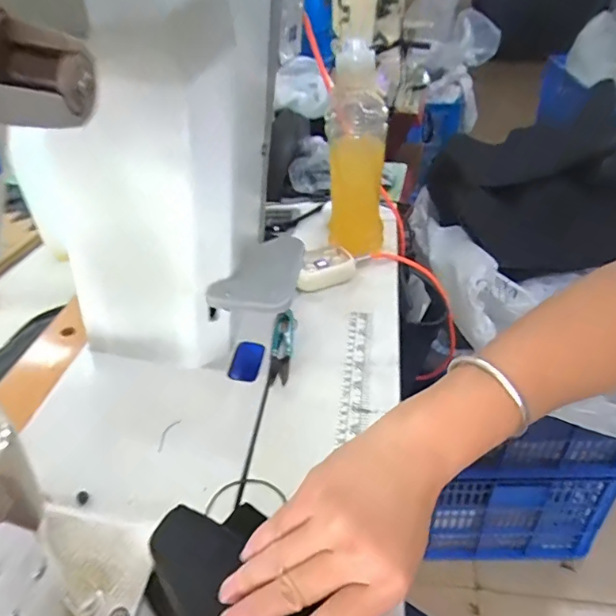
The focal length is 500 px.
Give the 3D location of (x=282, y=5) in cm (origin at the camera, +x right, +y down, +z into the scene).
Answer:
(-2.1, -25.0, 41.4)

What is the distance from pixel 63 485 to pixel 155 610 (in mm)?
115

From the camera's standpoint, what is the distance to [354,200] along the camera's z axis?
0.572 m

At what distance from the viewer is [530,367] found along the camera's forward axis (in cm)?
32.1

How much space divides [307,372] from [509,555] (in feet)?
2.945

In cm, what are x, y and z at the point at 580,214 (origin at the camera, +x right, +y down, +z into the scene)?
(45.8, -15.6, 84.2)

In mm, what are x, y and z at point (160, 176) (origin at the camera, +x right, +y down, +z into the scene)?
(-104, -92, 353)

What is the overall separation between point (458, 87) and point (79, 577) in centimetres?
239.9

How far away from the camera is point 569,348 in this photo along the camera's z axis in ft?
1.012

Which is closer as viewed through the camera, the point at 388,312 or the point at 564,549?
the point at 388,312

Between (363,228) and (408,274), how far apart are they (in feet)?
0.285

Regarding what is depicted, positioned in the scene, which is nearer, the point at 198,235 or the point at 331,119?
the point at 198,235

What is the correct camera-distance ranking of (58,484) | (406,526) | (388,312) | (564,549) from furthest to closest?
(564,549) → (388,312) → (58,484) → (406,526)

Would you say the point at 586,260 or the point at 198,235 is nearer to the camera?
the point at 198,235

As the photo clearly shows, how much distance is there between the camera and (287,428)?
0.419 metres

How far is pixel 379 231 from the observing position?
1.998 ft

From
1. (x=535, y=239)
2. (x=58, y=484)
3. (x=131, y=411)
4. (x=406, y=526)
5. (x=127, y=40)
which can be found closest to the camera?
(x=406, y=526)

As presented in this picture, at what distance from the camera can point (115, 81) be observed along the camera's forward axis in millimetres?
301

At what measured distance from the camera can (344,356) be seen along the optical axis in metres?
0.486

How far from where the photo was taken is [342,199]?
0.579 m

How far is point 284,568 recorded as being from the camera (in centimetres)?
26.0

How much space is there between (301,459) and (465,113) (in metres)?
2.226

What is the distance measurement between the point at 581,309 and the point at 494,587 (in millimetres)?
968
